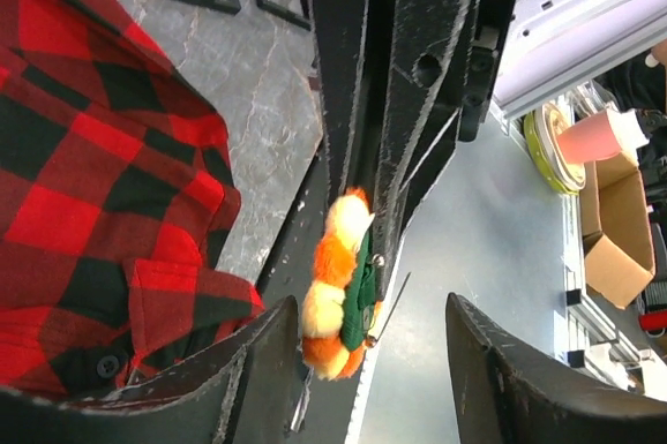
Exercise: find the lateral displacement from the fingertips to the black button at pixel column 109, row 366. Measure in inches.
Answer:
5.7in to the left or so.
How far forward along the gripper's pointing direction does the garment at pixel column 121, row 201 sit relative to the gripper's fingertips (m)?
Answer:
0.127m along the approach axis.
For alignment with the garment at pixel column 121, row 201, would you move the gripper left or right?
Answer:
Looks like left.
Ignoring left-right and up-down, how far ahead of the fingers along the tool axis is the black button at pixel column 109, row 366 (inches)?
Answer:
Roughly 1.0in ahead of the tips.
